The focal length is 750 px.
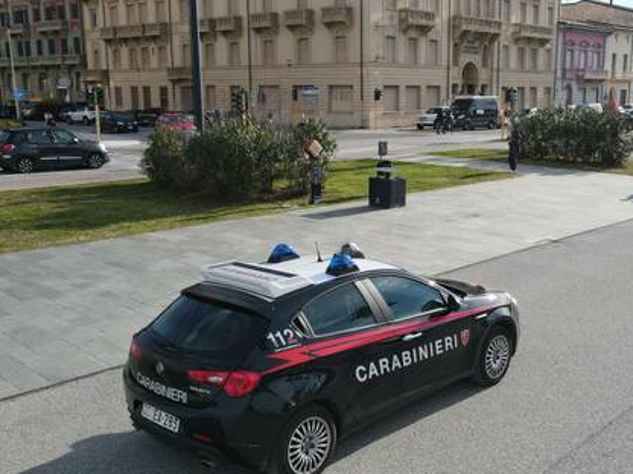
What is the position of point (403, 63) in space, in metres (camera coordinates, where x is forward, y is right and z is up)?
(53.37, 6.28, 12.47)

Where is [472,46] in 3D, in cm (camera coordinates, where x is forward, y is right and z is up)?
(5873, 1237, 1516)

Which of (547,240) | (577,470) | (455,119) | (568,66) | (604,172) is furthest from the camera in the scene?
(568,66)

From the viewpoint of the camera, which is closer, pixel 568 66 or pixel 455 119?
pixel 455 119

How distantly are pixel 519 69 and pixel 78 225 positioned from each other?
56341mm

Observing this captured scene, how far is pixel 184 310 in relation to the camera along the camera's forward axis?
18.2 ft

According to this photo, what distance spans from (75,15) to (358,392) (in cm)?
7650

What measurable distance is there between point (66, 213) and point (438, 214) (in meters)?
7.99

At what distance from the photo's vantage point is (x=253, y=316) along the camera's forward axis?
17.0ft

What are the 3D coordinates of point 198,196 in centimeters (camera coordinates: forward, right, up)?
(1837, -283, 97)

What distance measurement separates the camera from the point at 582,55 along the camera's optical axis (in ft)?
237

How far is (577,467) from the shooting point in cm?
524

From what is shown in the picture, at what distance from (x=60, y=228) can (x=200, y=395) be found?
10559 mm

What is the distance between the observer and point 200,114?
18.0m

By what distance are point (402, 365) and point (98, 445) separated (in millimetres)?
2401

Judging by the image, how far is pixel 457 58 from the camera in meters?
57.7

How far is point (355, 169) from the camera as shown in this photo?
81.9 feet

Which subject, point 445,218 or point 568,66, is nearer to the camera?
point 445,218

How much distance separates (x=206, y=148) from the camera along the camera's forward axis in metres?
17.3

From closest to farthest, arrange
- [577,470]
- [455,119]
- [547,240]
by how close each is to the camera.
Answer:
[577,470] → [547,240] → [455,119]

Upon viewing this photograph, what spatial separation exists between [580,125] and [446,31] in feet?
106

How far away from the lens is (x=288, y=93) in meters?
56.2
